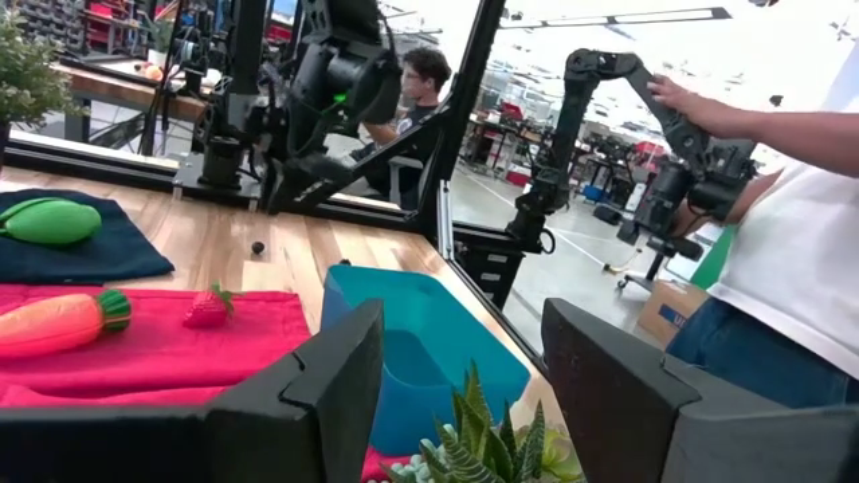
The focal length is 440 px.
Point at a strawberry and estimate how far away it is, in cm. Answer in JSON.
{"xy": [210, 313], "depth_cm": 38.8}
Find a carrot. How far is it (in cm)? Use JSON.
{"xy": [58, 322], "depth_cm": 30.3}
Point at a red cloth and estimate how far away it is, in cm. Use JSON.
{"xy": [163, 362], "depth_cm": 32.7}
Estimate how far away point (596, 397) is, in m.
0.080
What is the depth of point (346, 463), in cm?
7.5
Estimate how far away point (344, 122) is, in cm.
46.1
